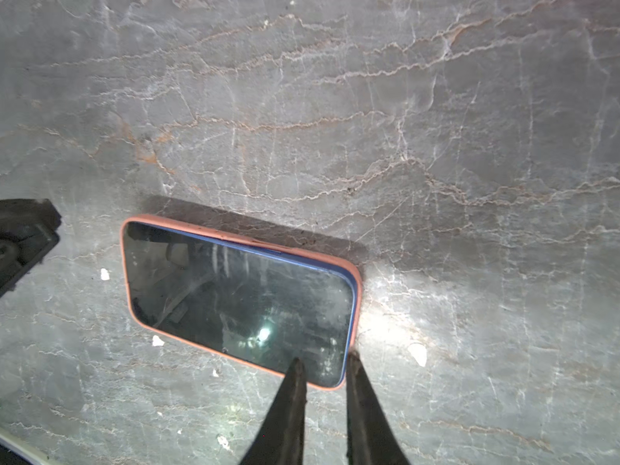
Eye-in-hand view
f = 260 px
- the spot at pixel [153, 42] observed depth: 6 in
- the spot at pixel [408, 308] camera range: 5 in
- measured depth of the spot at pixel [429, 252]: 5 in
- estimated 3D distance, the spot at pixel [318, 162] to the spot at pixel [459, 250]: 3 in
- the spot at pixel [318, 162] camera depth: 5 in
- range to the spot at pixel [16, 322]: 10 in
